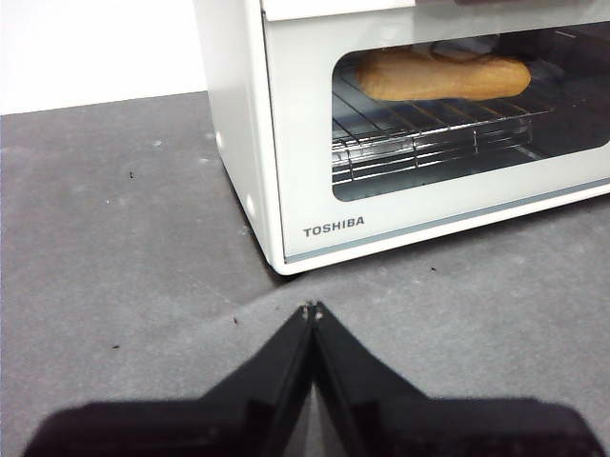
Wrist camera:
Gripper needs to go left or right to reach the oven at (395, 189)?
right
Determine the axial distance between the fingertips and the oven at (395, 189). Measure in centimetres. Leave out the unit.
15.9
